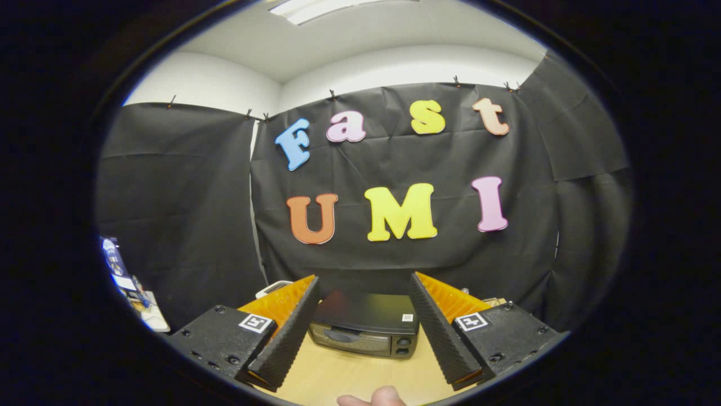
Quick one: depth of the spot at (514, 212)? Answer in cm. 68.2 cm.
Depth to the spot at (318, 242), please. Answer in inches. 36.2 in.
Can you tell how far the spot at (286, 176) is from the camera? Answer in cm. 102.5 cm.
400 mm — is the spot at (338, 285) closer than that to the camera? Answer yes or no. No.
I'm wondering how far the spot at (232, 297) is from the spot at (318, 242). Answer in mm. 716 mm.
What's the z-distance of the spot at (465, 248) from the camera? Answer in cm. 74.5 cm.
